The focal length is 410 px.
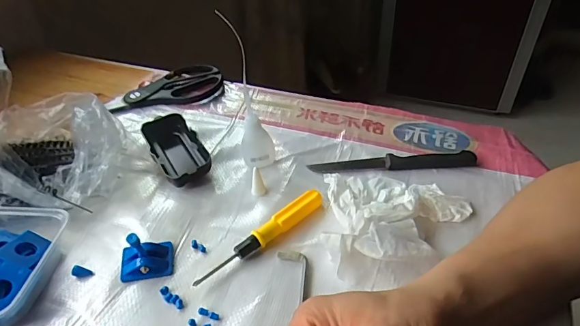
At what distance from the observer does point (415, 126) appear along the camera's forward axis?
1.644 feet

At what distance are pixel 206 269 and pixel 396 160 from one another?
0.758 feet

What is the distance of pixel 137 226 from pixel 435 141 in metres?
0.342

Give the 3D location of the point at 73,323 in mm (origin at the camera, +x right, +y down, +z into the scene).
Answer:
(-178, 132, 337)

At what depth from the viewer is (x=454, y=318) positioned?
247 mm

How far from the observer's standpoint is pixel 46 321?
342mm

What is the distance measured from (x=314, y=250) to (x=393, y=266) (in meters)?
0.071

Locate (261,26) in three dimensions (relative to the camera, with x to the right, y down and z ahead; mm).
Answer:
(-120, -565, 1707)

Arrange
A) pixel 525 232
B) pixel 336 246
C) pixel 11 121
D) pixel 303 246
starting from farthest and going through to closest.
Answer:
pixel 11 121, pixel 303 246, pixel 336 246, pixel 525 232

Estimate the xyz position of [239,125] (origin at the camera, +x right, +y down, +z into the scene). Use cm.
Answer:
(-6.5, -4.7, 52.4)

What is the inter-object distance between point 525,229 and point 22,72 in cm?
75.4

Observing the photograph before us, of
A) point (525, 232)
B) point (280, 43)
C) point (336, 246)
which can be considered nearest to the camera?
point (525, 232)

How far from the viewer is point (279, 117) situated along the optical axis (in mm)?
525

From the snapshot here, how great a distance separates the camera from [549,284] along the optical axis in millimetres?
297

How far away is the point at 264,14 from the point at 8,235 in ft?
4.733

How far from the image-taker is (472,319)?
25.6 centimetres

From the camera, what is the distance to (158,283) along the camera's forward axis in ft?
1.181

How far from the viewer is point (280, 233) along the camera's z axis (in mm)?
386

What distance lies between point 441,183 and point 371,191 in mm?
80

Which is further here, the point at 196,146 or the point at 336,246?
the point at 196,146

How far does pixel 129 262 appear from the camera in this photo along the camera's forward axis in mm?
369

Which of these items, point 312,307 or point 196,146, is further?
point 196,146

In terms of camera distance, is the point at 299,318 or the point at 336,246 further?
the point at 336,246
